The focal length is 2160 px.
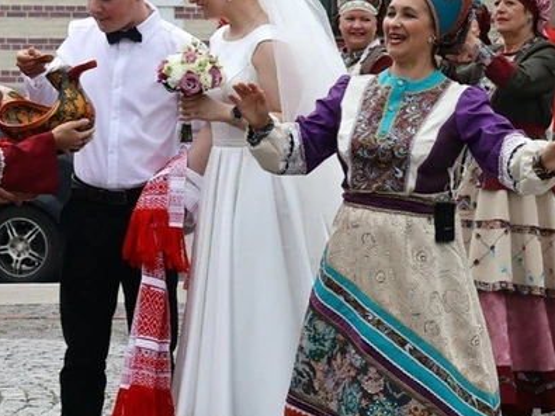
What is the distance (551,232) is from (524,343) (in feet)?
1.67

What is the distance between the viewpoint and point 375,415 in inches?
268

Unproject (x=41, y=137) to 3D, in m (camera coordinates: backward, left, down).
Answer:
(-7.30, 0.80, -0.24)

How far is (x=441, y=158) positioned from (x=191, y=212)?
1026 mm

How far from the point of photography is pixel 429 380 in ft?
22.3

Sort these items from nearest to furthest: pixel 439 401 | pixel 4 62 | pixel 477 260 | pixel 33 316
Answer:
pixel 439 401 → pixel 477 260 → pixel 33 316 → pixel 4 62

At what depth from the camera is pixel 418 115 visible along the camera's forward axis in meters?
6.98

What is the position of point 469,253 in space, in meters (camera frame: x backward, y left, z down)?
(-9.58, -0.85, 0.20)

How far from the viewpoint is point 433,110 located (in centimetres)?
698

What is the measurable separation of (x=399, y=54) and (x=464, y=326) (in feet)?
2.99

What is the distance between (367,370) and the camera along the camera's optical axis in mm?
6842

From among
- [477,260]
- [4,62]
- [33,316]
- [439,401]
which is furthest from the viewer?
[4,62]

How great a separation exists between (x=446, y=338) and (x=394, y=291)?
22cm

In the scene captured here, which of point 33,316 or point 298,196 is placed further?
point 33,316

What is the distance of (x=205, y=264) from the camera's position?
294 inches

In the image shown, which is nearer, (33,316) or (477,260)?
(477,260)

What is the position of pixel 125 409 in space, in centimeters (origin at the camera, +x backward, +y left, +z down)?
(-749, 53, 70)

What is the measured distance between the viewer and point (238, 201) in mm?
7422

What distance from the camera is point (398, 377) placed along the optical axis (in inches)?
268

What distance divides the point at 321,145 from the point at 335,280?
1.57 feet

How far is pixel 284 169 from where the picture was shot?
711cm

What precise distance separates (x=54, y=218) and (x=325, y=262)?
9.96 m

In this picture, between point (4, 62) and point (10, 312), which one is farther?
point (4, 62)
